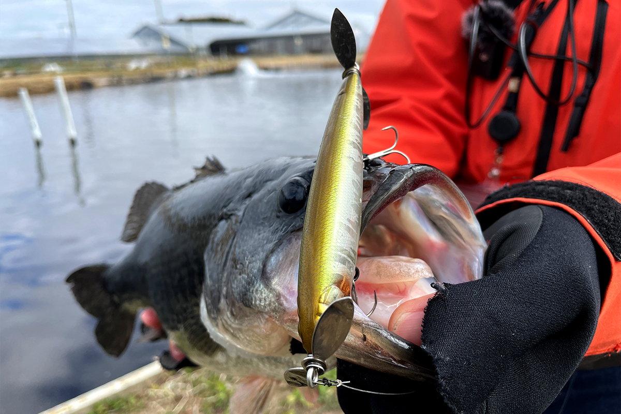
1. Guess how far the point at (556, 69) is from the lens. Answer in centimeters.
39.1 centimeters
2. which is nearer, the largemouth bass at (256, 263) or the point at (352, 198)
the point at (352, 198)
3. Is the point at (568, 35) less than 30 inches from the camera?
yes
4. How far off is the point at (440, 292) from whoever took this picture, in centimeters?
21.5 centimeters
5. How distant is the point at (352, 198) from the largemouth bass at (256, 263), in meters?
0.091 meters
